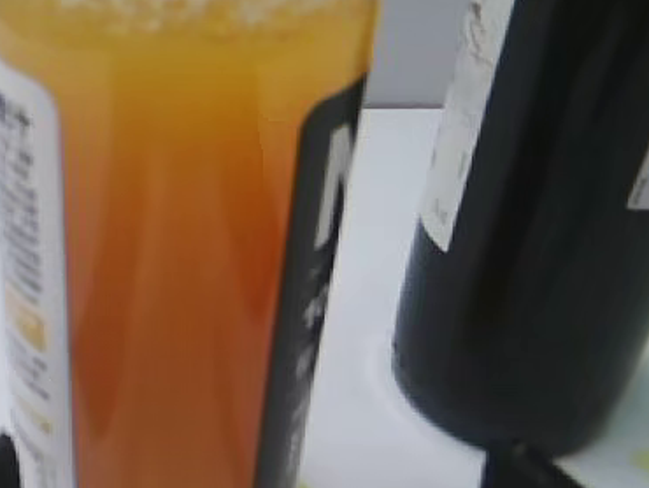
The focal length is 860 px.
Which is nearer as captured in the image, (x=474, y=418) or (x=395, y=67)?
(x=474, y=418)

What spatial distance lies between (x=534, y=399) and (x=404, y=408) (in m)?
0.036

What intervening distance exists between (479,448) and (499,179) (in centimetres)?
7.4

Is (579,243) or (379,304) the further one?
(379,304)

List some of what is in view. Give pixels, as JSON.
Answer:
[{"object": "dark glass wine bottle", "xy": [599, 141]}]

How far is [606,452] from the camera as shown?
0.732 ft

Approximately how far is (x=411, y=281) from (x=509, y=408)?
0.123 feet

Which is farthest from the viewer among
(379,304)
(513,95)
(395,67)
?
(395,67)

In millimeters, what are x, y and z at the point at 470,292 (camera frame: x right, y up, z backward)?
(32, -11, -197)

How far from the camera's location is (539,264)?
7.37 inches

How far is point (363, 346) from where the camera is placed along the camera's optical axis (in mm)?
246

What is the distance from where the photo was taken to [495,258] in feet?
0.626

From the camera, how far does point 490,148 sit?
7.18 inches

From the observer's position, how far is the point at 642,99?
0.543 feet

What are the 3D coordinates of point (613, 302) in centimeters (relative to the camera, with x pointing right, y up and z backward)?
(6.1, -1.3, -19.2)

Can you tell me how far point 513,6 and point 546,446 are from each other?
106 millimetres

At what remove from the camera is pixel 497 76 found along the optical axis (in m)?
0.176

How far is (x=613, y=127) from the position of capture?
169 millimetres
